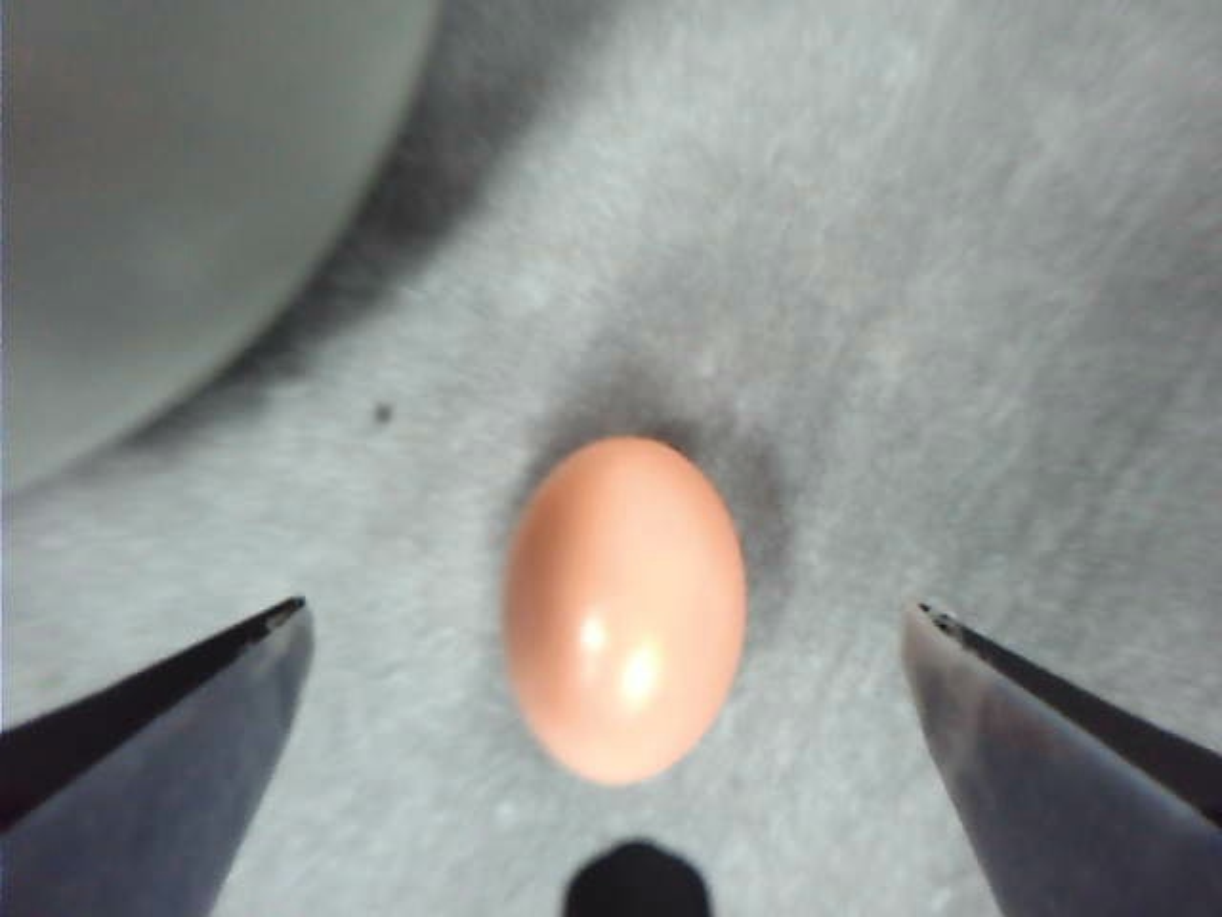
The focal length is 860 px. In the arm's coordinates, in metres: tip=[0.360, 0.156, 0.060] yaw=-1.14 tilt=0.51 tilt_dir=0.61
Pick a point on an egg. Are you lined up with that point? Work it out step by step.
Egg: at (625, 577)
Where the gripper would land: (627, 620)
Offset right in the picture ≈ 0.000 m
Offset up in the picture ≈ 0.007 m
Picture right, in the arm's axes = (cos(yaw), sin(yaw)) = (cos(-1.14), sin(-1.14)) = (0.418, -0.909)
Picture up, in the arm's axes = (-sin(yaw), cos(yaw)) = (0.909, 0.418)
Move = offset right * picture right + offset up * picture up = 0.000 * (0.418, -0.909) + 0.007 * (0.909, 0.418) = (0.006, 0.003) m
New position = tip + move = (0.360, 0.156) + (0.006, 0.003) = (0.366, 0.159) m
Distance to move = sqrt(0.006^2 + 0.003^2) = 0.007 m
Lined up (within 0.02 m)? 0.007 < 0.02, so yes
